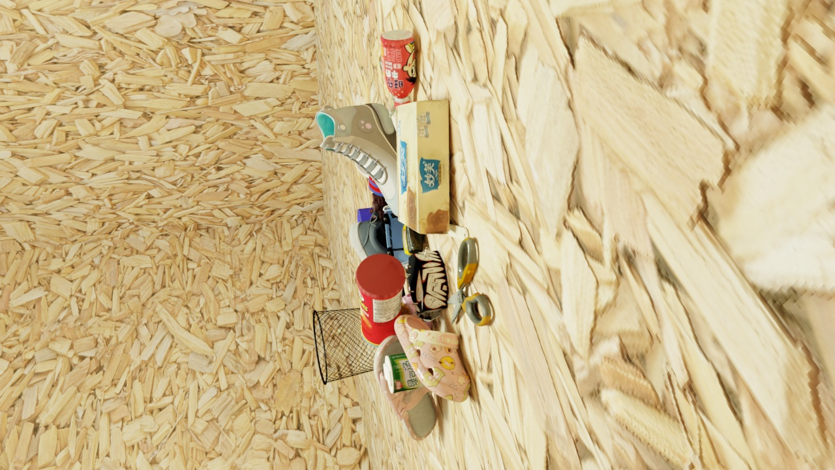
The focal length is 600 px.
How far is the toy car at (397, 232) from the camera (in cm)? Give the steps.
Edges: (389, 206), (398, 260)
Real span across the line of sight ≈ 11.6 cm
Span in the image = sqrt((398 - 389)^2 + (260 - 206)^2) = 55 px
Distance from the camera = focal length * real span / span in the image = 600 * 11.6 / 55 = 126.5 cm
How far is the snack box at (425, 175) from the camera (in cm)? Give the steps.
Edges: (422, 100), (424, 234)
Real span across the line of sight ≈ 22.2 cm
Span in the image = sqrt((424 - 422)^2 + (234 - 100)^2) = 134 px
Distance from the camera = focal length * real span / span in the image = 600 * 22.2 / 134 = 99.4 cm
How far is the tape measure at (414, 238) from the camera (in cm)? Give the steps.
Edges: (406, 225), (406, 253)
Real span across the line of sight ≈ 5.6 cm
Span in the image = 253 - 225 = 28 px
Distance from the camera = focal length * real span / span in the image = 600 * 5.6 / 28 = 120.0 cm
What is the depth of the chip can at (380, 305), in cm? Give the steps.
Edges: (369, 256), (379, 344)
Real span across the line of sight ≈ 16.6 cm
Span in the image = sqrt((379 - 369)^2 + (344 - 256)^2) = 89 px
Distance from the camera = focal length * real span / span in the image = 600 * 16.6 / 89 = 111.9 cm
